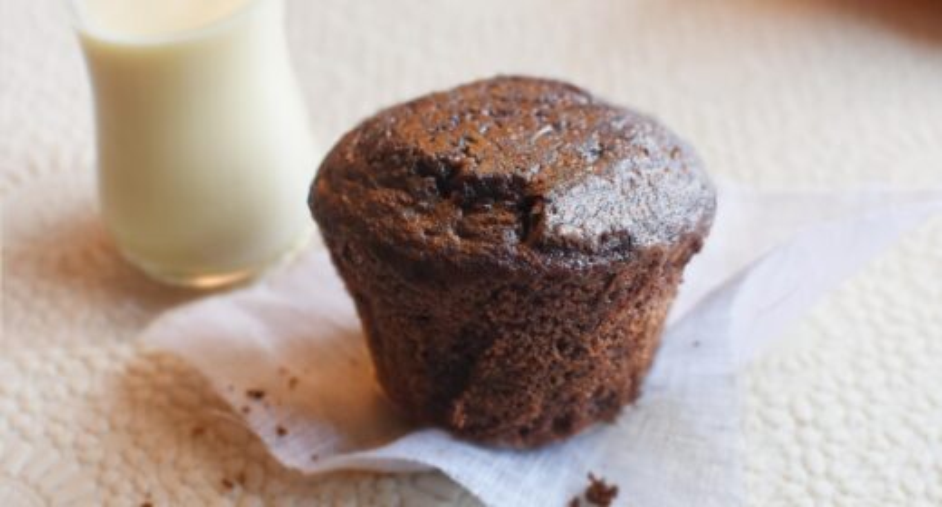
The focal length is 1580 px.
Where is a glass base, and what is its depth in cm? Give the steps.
Location: (220, 276)
Edges: (147, 276), (303, 248)
Size in pixels = √((303 - 147)² + (276 - 248)²) = 158 px
Real size ≈ 3.7 cm
Depth = focal length × real size / size in pixels = 1580 × 3.7 / 158 = 37.0 cm
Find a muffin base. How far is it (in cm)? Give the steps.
Location: (509, 339)
Edges: (368, 335), (658, 339)
Size in pixels = √((658 - 368)² + (339 - 335)²) = 290 px
Real size ≈ 5.6 cm
Depth = focal length × real size / size in pixels = 1580 × 5.6 / 290 = 30.5 cm
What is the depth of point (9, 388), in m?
0.339
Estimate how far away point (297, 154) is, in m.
0.378
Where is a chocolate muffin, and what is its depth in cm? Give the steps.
Location: (513, 252)
Edges: (321, 230), (680, 267)
Size in pixels = √((680 - 321)² + (267 - 230)²) = 361 px
Real size ≈ 6.9 cm
Depth = focal length × real size / size in pixels = 1580 × 6.9 / 361 = 30.2 cm
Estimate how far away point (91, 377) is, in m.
0.343
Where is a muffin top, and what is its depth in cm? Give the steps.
Location: (513, 178)
Edges: (317, 174), (709, 181)
Size in pixels = √((709 - 317)² + (181 - 174)²) = 392 px
Real size ≈ 7.5 cm
Depth = focal length × real size / size in pixels = 1580 × 7.5 / 392 = 30.2 cm
